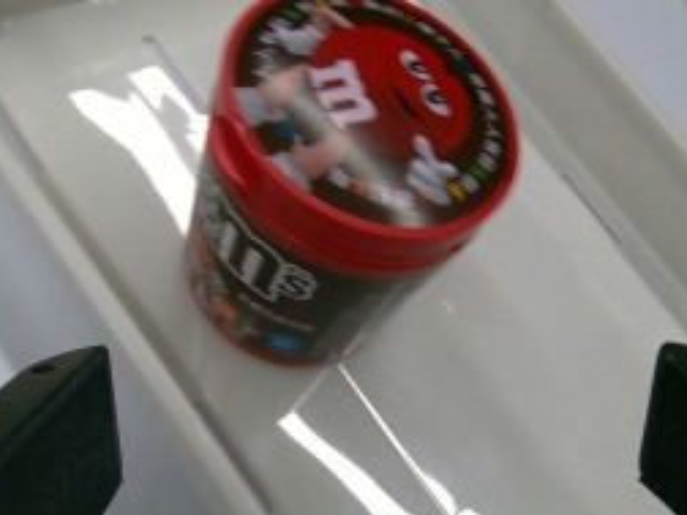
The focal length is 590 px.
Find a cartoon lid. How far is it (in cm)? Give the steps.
Position in the image: (372, 104)
Opposite edges: (243, 41), (511, 175)
Size in pixels = √((511 - 243)² + (175 - 41)²) = 300 px
Physical size ≈ 5.9 cm
Distance from the camera = focal length × physical size / size in pixels = 590 × 5.9 / 300 = 11.6 cm
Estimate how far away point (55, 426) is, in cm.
7.4
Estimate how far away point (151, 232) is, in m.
0.174
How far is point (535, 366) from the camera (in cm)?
19.9
